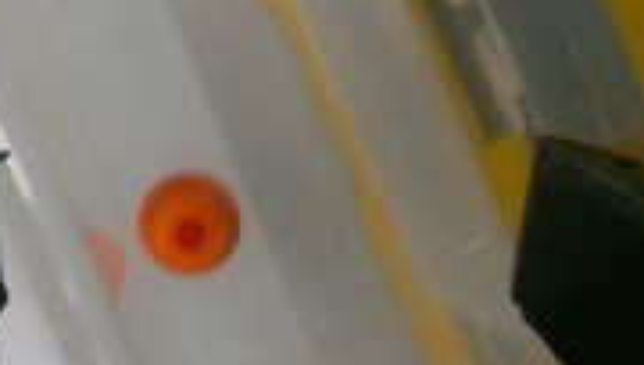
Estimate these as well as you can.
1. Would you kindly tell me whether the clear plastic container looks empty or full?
Mostly empty
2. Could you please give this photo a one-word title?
Container
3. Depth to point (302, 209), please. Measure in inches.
13.3
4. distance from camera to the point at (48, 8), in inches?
12.2
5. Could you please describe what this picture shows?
A small, round orange object with a darker centre sits in a translucent plastic container, with yellow areas nearby and a black gripper finger at the right edge.
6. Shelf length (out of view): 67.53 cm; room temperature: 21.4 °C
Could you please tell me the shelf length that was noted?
The noted shelf length is 67.53 cm.
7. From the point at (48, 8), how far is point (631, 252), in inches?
10.9
